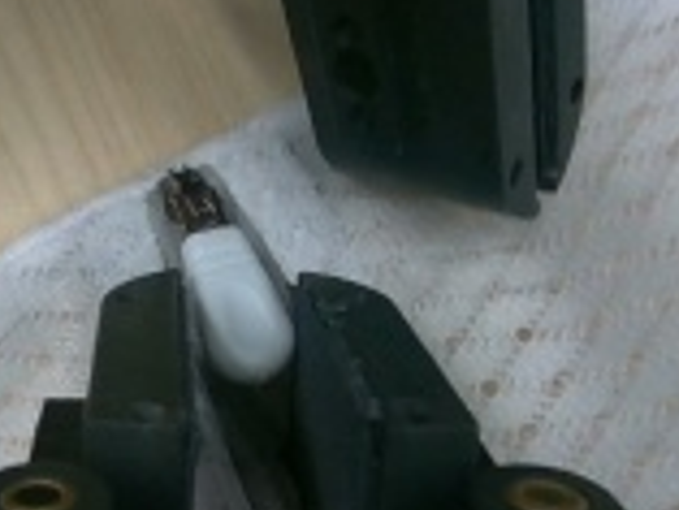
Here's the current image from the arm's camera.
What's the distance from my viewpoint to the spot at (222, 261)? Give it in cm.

9.5 cm

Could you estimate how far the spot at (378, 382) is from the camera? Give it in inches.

2.8 in

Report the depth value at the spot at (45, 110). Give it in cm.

12.9 cm

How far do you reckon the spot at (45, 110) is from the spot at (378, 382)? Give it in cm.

7.8 cm

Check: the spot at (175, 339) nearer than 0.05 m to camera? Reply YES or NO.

NO

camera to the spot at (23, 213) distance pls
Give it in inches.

4.9 in

